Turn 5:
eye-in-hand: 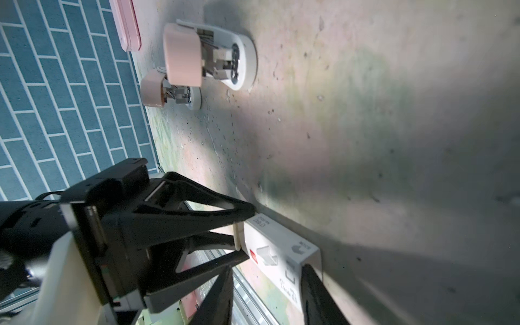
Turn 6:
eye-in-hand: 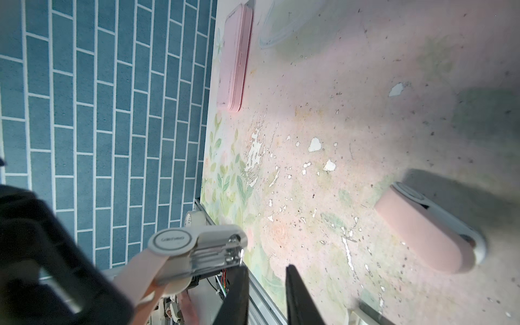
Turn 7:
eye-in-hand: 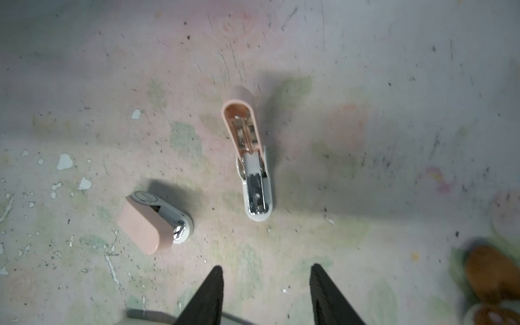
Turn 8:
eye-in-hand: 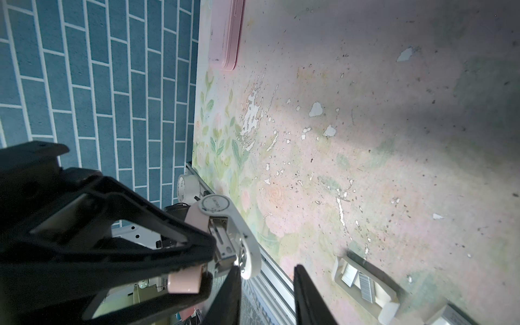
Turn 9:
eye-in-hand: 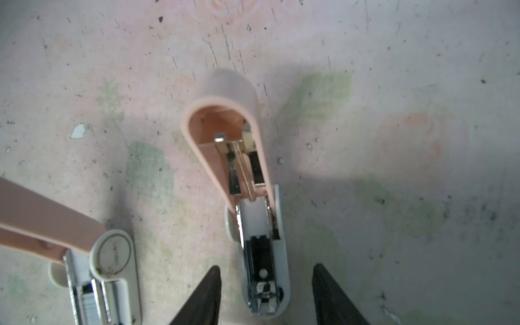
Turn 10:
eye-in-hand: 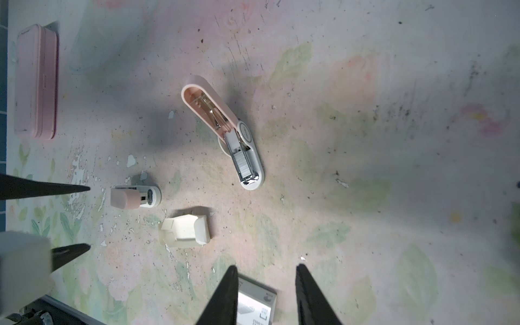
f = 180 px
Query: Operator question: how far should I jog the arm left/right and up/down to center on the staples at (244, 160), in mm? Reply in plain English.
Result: For the TCP to aim directly at the staples at (244, 160), the required in-plane correction is 18 mm left and 11 mm up.
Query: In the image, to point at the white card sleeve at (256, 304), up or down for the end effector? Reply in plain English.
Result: To point straight at the white card sleeve at (256, 304), the robot's hand shifts in its camera picture down.
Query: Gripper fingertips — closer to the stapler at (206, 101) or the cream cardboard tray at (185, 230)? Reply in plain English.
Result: Weighing the stapler at (206, 101) against the cream cardboard tray at (185, 230), the one closer to the hand is the stapler.
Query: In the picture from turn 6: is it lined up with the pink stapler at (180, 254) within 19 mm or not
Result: No.
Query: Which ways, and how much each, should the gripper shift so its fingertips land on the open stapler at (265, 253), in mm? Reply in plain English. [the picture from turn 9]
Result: Expressed in the hand's own frame, the displacement to the open stapler at (265, 253) is 2 mm right, 10 mm up and 4 mm forward.
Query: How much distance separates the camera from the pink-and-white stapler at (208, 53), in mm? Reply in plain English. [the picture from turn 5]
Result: The depth of the pink-and-white stapler at (208, 53) is 95 mm.
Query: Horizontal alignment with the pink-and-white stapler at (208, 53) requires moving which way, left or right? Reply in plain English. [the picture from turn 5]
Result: The pink-and-white stapler at (208, 53) is positioned to the gripper's left.
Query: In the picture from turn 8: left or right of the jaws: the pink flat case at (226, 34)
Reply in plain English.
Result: Compared with the jaws, the pink flat case at (226, 34) is off to the left.
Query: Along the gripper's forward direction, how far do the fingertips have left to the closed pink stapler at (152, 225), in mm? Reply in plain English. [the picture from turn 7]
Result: Ignoring sideways offset, the closed pink stapler at (152, 225) is ahead of the fingertips along the tool axis by 57 mm.
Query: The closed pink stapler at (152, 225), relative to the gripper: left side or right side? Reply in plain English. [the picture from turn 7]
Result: To line up with the closed pink stapler at (152, 225), the gripper must shift left.
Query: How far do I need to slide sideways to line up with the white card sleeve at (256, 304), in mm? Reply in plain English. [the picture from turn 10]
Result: Seen from the wrist camera, the white card sleeve at (256, 304) is offset from the fingertips by 7 mm left.
